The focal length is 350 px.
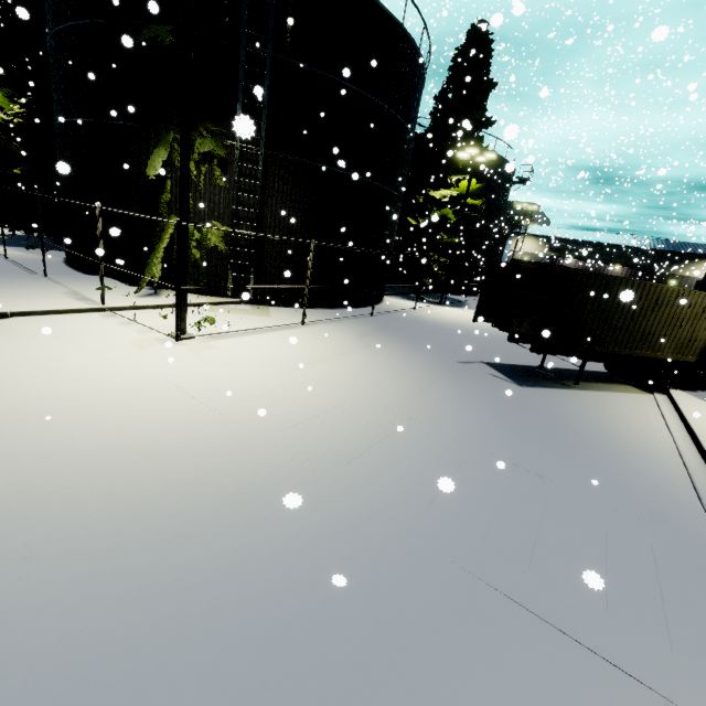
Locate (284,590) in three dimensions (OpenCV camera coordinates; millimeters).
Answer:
(-706, 2435, 3615)

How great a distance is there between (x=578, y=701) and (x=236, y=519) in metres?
3.78

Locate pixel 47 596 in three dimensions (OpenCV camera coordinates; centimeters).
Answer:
(-276, 220, 320)

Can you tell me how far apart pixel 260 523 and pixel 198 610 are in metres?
1.15

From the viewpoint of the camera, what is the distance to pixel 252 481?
5039mm

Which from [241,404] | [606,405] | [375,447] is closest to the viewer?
[375,447]

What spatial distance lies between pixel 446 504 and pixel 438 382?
17.4 ft

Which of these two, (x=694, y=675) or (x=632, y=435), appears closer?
(x=694, y=675)

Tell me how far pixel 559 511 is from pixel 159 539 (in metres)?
5.66

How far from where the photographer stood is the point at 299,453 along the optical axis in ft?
19.2

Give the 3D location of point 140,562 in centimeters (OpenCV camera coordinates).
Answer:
(-219, 216, 364)

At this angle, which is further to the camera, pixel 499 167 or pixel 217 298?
pixel 499 167

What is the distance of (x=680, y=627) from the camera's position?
3.95 metres

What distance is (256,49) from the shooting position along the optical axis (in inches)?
489

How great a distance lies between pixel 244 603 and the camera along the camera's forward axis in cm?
341

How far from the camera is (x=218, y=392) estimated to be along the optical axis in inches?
294

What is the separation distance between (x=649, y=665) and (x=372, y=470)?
3641mm

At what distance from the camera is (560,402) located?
10.4 metres

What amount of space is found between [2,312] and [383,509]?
35.7ft

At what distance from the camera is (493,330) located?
19.8m

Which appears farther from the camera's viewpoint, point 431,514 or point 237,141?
point 237,141

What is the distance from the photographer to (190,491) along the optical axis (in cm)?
468

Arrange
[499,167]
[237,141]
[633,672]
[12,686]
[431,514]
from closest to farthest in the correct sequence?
[12,686] → [633,672] → [431,514] → [237,141] → [499,167]
